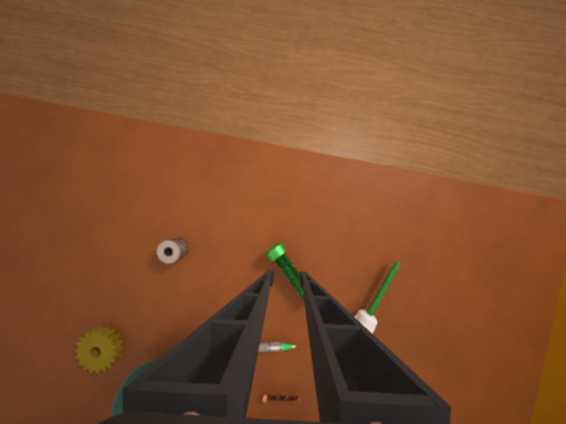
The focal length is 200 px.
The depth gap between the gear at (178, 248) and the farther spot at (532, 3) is 0.924 m.
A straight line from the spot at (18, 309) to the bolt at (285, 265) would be 0.351 m long.
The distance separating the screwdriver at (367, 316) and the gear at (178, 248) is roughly 0.231 m.
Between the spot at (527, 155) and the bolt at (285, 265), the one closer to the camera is the bolt at (285, 265).
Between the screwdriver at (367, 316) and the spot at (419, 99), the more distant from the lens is the spot at (419, 99).
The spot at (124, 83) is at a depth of 1.208 m.
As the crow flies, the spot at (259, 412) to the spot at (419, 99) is 1.534 m.
